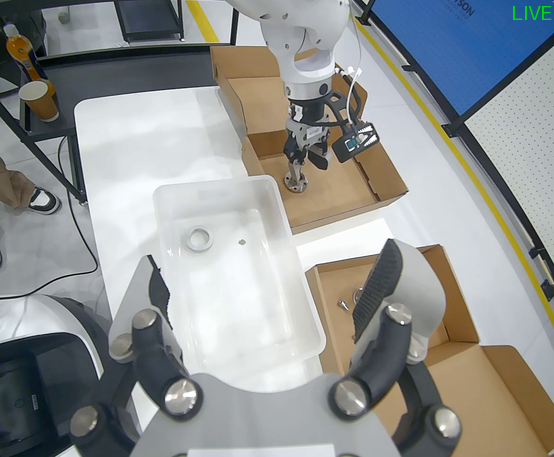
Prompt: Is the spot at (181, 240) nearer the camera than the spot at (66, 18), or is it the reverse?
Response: spot at (181, 240)

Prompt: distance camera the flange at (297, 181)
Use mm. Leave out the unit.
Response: 484

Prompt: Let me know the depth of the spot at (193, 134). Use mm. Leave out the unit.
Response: 491

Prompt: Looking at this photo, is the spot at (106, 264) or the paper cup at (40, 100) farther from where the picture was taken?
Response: paper cup at (40, 100)

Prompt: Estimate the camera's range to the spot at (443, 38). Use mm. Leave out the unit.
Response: 1581

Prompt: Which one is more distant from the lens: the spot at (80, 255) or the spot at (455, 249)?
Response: spot at (455, 249)

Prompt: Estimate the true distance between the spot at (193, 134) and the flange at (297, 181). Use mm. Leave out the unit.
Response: 248

